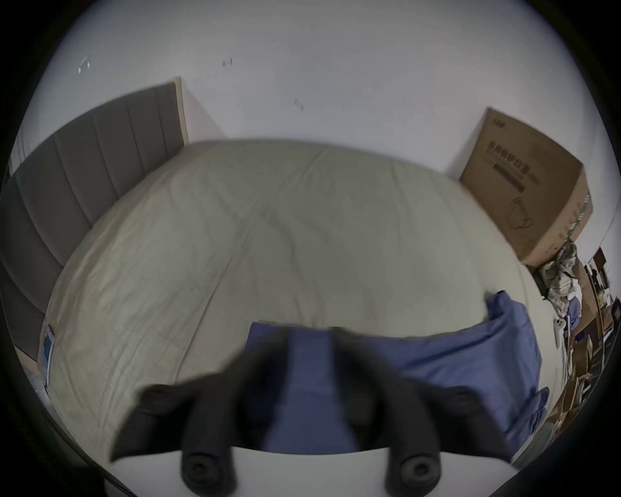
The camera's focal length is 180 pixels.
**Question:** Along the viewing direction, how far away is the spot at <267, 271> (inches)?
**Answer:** 10.7 in.

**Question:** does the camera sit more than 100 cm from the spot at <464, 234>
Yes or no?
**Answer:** No.

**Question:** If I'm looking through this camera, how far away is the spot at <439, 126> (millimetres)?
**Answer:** 598 mm.

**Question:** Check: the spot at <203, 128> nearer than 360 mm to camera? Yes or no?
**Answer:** No.

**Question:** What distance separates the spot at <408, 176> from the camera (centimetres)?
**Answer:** 60.2 cm.

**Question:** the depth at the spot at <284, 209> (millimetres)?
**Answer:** 375 mm.

